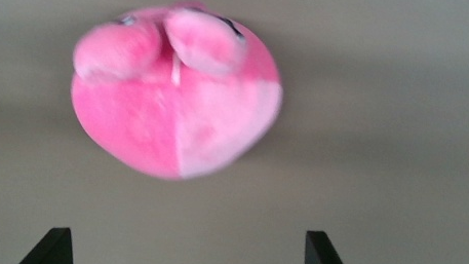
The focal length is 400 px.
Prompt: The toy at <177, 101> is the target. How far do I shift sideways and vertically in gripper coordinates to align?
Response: Left 1.9 centimetres, then up 4.0 centimetres.

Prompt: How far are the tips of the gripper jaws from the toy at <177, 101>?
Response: Roughly 14.5 centimetres.

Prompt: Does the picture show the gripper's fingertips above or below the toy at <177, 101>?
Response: Below.

